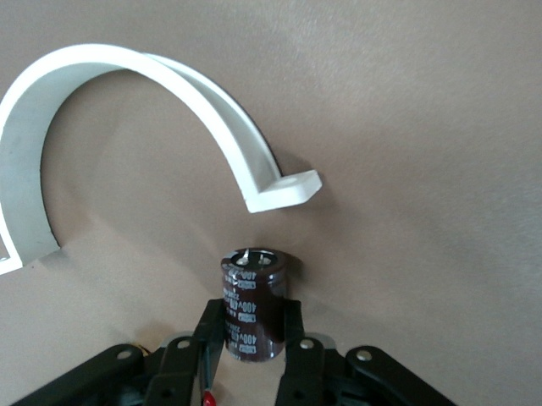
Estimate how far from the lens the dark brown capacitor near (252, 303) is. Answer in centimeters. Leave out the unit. 13.8
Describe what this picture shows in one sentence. A black gripper has its fingers on either side of a dark brown cylindrical capacitor, with a curved white bracket lying nearby on a plain beige-grey surface.
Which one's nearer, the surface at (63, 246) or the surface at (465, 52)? surface at (465, 52)
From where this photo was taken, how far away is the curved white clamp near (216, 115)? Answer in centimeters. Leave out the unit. 12.5
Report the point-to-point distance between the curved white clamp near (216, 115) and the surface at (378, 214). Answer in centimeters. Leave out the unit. 7.9
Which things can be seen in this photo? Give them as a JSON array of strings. ["curved white bracket", "dark brown capacitor", "black gripper fingers", "small red part", "plain beige-grey surface"]
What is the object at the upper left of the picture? It is a curved white bracket or clamp with a flat tab at its end.
